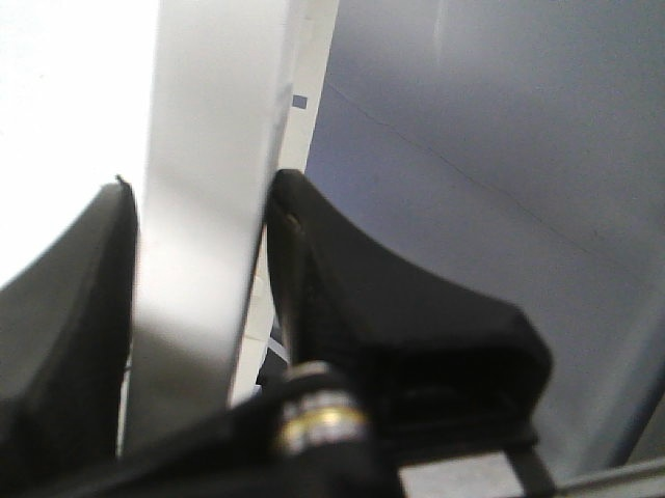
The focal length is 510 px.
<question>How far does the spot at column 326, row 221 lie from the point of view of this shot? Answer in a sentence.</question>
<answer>Measured from the camera, the spot at column 326, row 221 is 3.9 inches away.</answer>
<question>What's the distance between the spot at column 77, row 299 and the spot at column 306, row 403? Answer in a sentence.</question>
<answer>The straight-line distance between the spot at column 77, row 299 and the spot at column 306, row 403 is 1.6 inches.</answer>
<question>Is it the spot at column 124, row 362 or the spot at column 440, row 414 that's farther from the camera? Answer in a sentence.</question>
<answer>Seen from the camera, of the spot at column 124, row 362 and the spot at column 440, row 414 the further one is the spot at column 124, row 362.</answer>
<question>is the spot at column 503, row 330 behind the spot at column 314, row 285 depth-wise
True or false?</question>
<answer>false</answer>
